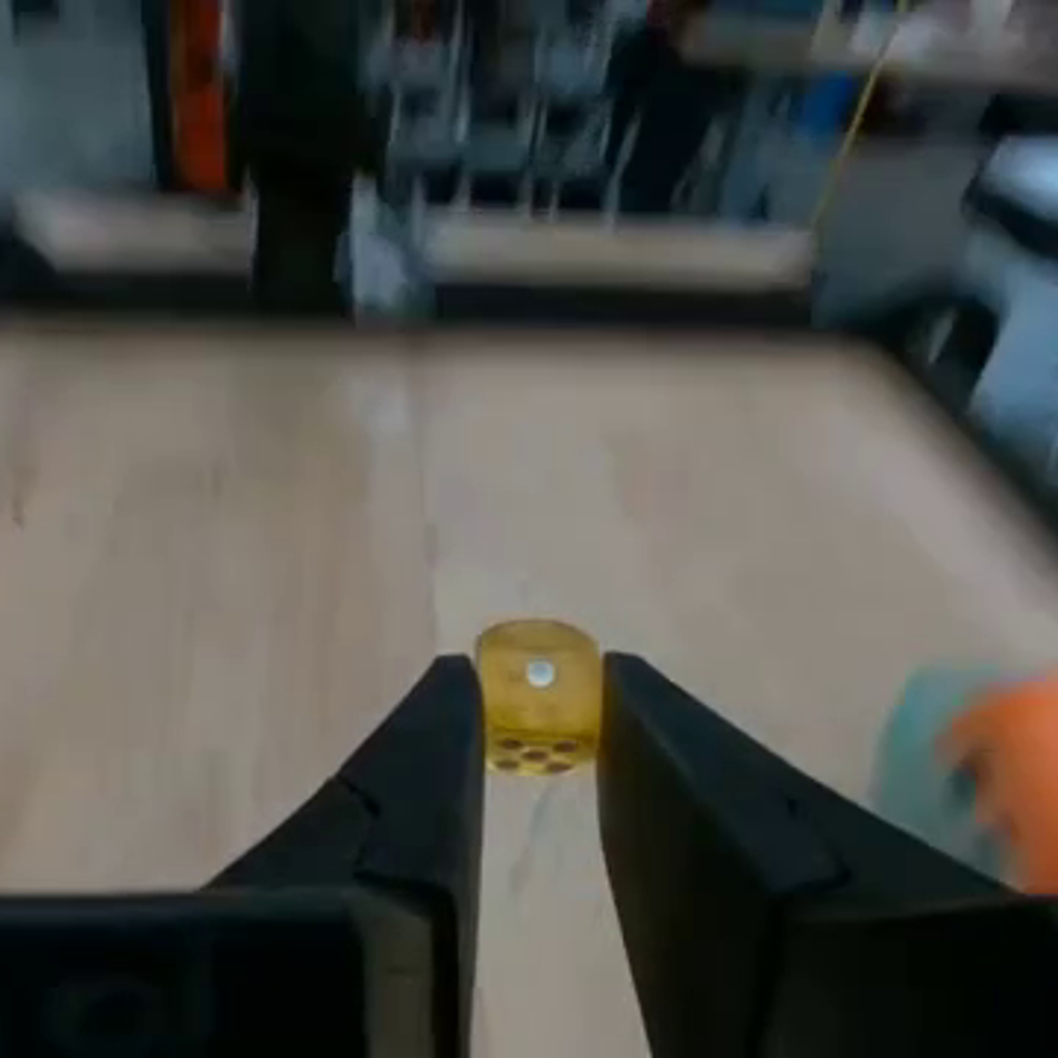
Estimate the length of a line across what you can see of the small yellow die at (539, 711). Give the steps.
Physical span ~ 1.9 cm
Edges: (539, 618), (539, 774)
Span in pixels = 774 - 618 = 156 px
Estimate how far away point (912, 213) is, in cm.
301.7
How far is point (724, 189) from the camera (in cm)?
237.3
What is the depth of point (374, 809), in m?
0.068
